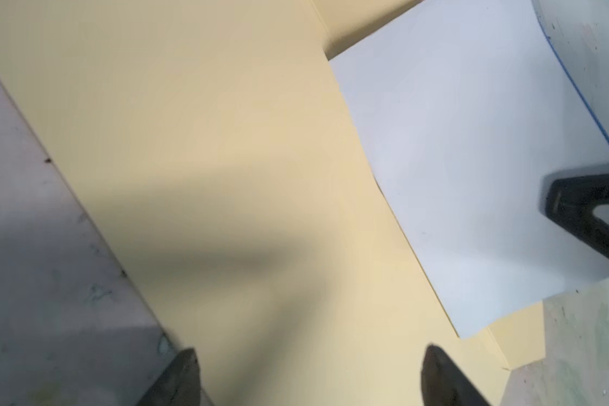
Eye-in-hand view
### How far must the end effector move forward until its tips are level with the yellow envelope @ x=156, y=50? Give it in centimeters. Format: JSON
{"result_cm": 5.4}

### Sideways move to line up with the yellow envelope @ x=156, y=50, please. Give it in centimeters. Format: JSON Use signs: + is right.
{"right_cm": -4.6}

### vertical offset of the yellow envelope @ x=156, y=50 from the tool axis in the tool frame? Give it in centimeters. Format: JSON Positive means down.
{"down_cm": -6.3}

